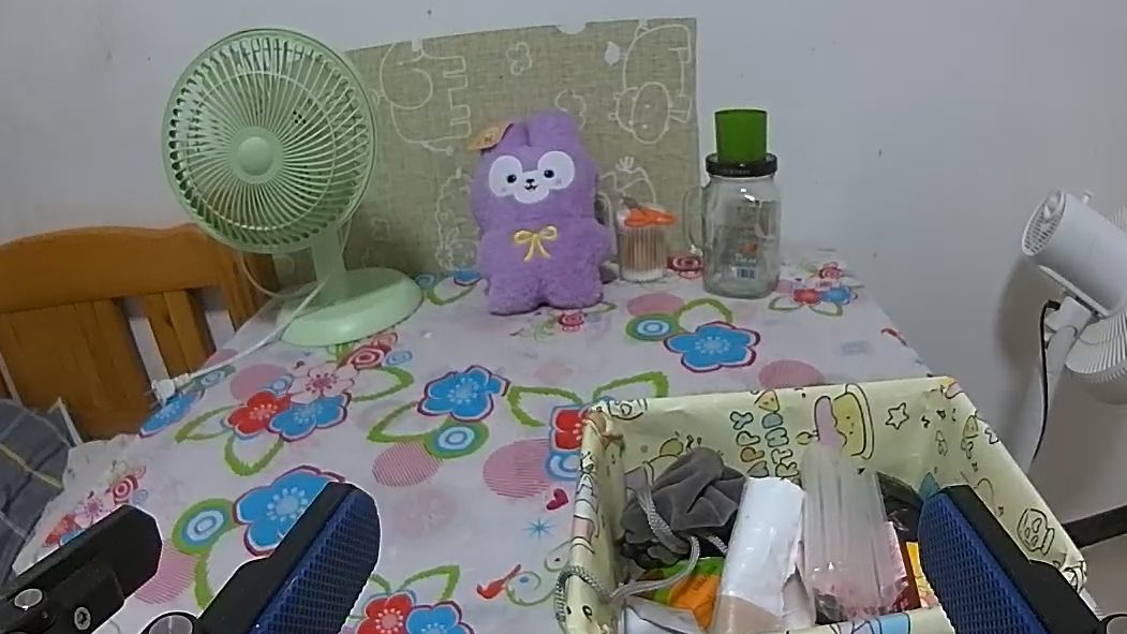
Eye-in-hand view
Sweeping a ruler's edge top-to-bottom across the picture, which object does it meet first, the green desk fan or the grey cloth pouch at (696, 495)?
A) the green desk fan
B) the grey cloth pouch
A

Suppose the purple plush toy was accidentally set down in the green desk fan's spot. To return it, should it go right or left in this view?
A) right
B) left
A

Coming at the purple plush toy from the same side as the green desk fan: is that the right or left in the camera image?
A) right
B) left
B

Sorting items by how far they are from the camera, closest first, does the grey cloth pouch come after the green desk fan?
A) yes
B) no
B

